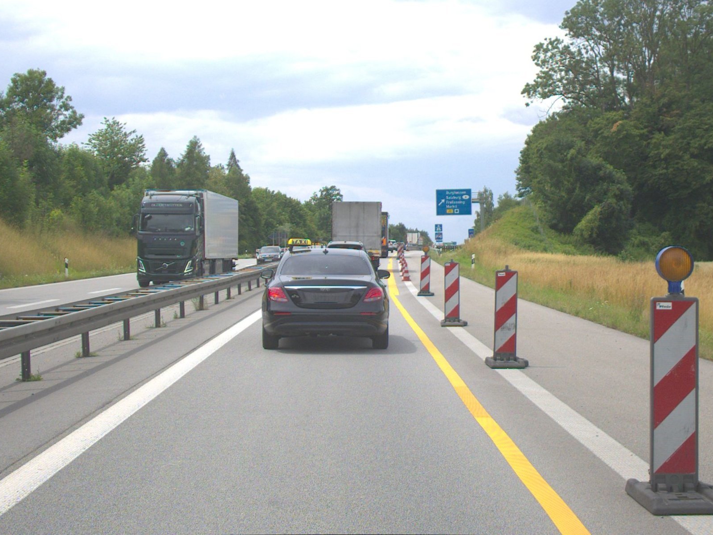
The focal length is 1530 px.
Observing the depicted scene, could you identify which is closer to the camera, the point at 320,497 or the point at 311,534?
the point at 311,534

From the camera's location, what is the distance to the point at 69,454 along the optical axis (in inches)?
435

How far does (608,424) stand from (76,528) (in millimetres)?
6096

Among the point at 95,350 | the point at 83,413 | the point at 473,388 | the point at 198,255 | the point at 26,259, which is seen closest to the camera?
the point at 83,413

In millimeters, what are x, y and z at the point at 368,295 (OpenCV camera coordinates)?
(161, 373, 20499)

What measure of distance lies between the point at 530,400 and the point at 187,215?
165 feet

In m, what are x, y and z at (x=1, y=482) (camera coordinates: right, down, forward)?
(-2.29, 1.38, 9.83)

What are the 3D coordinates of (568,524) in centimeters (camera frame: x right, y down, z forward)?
(117, 141, 845)

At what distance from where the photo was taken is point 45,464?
418 inches

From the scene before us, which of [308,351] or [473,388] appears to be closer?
[473,388]

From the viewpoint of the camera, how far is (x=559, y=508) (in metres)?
8.90

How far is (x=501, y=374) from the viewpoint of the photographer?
711 inches

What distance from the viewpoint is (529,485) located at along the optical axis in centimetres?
968

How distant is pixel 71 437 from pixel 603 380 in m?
7.21

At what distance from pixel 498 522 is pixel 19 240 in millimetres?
72199

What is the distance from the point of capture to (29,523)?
831 centimetres

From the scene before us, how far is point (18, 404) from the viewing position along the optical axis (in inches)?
603

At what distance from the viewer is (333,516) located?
8581 millimetres

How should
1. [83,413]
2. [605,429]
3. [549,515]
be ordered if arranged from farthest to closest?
1. [83,413]
2. [605,429]
3. [549,515]

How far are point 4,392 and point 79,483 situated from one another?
8.01 metres

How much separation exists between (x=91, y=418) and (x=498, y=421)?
358 centimetres

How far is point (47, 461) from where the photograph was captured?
1075 centimetres

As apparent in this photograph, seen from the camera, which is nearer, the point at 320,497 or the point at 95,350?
the point at 320,497
